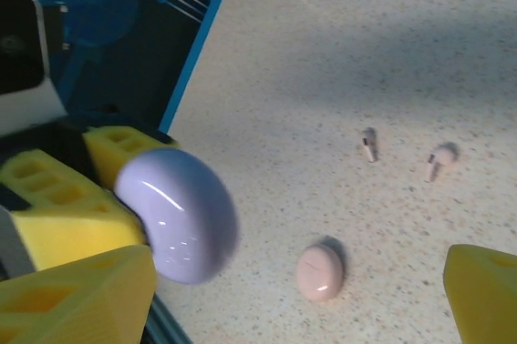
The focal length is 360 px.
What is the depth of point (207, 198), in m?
0.111
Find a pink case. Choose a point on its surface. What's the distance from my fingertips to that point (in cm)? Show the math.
Where the fingertips would meet: at (298, 262), depth ≈ 9.3 cm
Pink case: at (320, 272), depth ≈ 31.5 cm
Ahead = object depth − fingertip depth = 31.5 − 9.3 = 22.2 cm
Right of the fingertips ≈ 2.3 cm
Down from the fingertips ≈ 9.2 cm
Total distance = √(ahead² + right² + down²) = √(22.2² + 2.3² + 9.2²) = 24.1 cm
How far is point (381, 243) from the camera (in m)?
0.306
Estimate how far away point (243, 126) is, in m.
0.516
